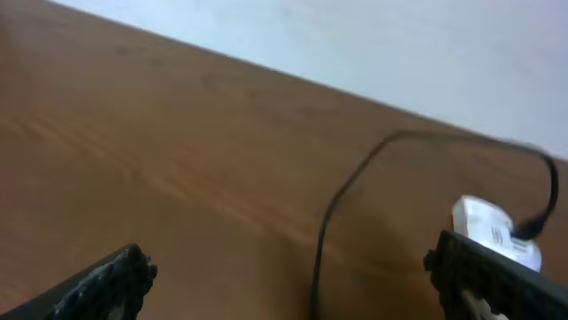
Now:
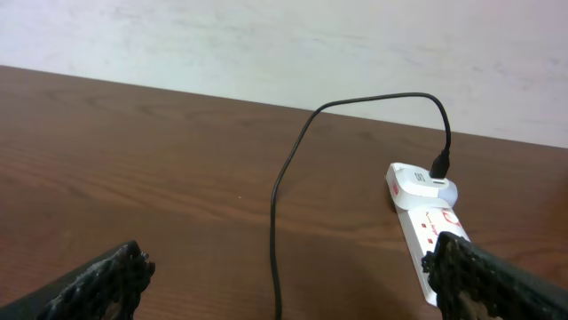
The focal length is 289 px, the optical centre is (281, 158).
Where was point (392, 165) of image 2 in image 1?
[464, 202]
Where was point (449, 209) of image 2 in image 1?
hidden
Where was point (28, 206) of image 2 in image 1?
[98, 184]
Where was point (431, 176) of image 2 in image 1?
[512, 235]
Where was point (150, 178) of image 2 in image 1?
[206, 169]
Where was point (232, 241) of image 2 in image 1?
[276, 260]
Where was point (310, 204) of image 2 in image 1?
[362, 229]
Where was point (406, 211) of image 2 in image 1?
hidden
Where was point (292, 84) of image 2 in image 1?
[366, 72]
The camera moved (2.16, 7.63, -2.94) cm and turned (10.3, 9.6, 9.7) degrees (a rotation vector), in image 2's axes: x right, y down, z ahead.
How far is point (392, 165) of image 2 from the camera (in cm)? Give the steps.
Match in image 1: (464, 202)
Lens distortion: small
Without the rotation = (464, 202) rotated by (-10.3, -9.6, -9.7) degrees = (416, 224)
Shift in y = 224 - 165 = 59 px
Pixels from centre = 224 - 158 = 66 px
Depth = (focal length × move down - pixels from centre × move ahead) / shift = (289 × 7.63 - 66 × (-2.94)) / 59 = (2205.07 - (-194.04)) / 59 = 2399.11 / 59 = 40.7 cm
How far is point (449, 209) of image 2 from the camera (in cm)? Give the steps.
Match in image 1: hidden, so can't triangulate
Depth by eye ≈ 34.6 cm
